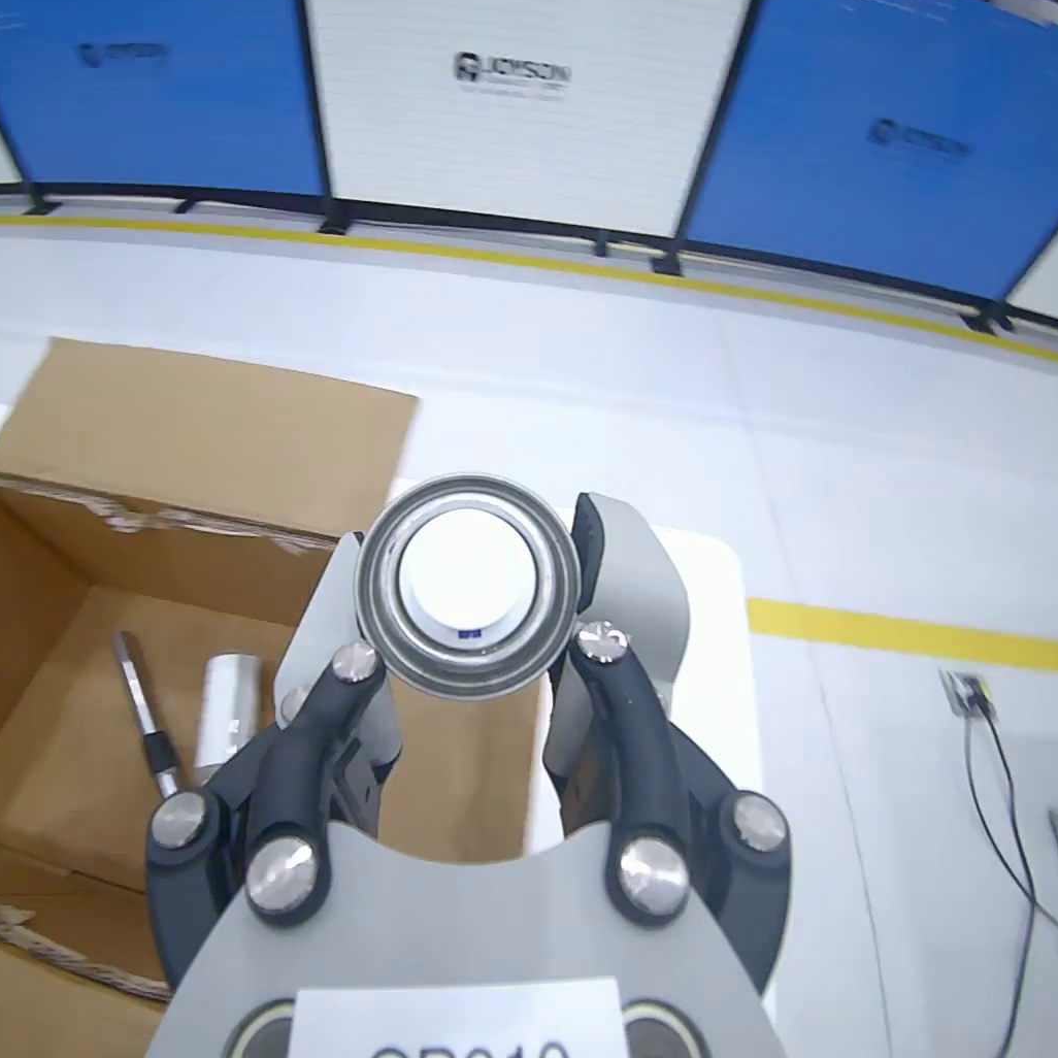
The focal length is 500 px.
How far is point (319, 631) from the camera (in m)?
0.098
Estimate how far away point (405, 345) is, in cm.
168.4
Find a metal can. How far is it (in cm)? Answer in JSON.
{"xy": [470, 589], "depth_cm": 9.9}
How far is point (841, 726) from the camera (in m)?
0.991
